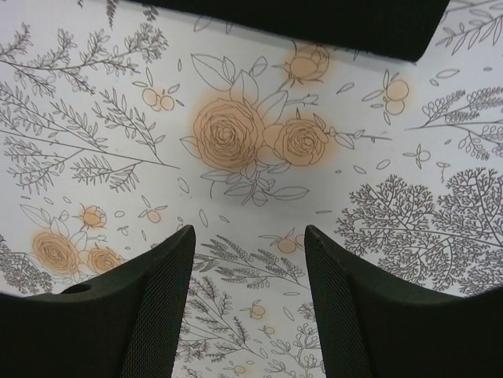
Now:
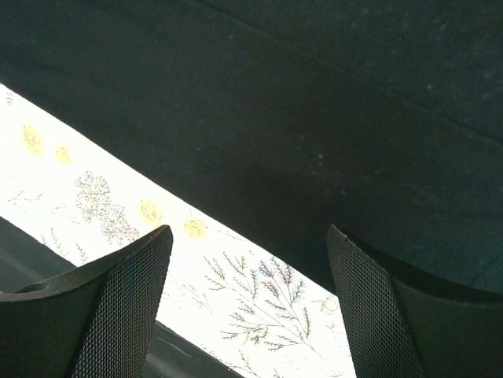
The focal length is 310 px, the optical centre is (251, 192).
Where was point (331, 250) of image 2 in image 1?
on the gripper
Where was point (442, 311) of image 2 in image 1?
on the gripper
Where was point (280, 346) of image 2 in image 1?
[221, 355]
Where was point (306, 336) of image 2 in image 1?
[244, 342]
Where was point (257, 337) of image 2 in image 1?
[198, 352]
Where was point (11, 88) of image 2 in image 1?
out of view
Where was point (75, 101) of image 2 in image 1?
out of view
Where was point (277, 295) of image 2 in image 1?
[206, 311]
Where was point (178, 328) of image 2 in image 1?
hidden
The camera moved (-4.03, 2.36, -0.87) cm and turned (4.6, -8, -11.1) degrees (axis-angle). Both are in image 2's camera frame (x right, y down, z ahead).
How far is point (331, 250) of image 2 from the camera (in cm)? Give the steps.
In image 1: it moves with the camera, so can't triangulate
Depth by eye ≈ 14.4 cm
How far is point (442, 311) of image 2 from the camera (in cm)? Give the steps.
In image 1: it moves with the camera, so can't triangulate
Depth by eye ≈ 5.9 cm
